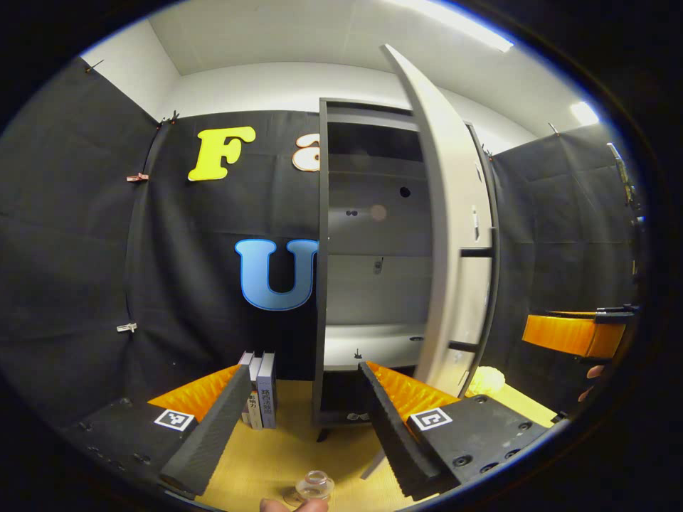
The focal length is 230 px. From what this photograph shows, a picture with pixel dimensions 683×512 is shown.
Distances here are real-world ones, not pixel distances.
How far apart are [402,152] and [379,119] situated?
216 millimetres

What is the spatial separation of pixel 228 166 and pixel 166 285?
0.610m

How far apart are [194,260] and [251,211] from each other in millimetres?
312

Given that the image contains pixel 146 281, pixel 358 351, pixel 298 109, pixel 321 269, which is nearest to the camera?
pixel 321 269

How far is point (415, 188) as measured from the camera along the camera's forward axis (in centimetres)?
72.5

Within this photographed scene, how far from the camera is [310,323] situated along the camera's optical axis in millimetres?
824

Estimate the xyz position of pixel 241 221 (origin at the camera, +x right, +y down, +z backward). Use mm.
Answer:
(-370, -150, -783)

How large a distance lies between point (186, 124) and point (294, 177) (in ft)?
2.137

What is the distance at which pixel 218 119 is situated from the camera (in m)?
0.761

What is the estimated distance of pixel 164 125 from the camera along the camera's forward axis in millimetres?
677

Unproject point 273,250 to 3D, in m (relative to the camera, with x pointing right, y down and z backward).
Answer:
(-0.246, -0.023, -0.800)

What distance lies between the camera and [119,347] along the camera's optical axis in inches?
18.88

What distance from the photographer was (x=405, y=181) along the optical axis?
720 millimetres

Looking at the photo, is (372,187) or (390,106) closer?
(390,106)

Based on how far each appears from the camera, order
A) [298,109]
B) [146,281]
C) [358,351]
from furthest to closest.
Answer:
[298,109] > [146,281] > [358,351]

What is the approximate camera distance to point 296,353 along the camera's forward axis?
812mm

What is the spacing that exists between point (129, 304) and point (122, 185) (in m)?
0.557

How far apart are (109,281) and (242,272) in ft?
1.784

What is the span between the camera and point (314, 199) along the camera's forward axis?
84.7 centimetres

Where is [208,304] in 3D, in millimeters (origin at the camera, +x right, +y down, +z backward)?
(-504, 215, -744)

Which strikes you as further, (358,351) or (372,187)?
(372,187)

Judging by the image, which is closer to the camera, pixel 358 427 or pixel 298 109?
pixel 358 427

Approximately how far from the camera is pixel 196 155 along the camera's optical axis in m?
0.736
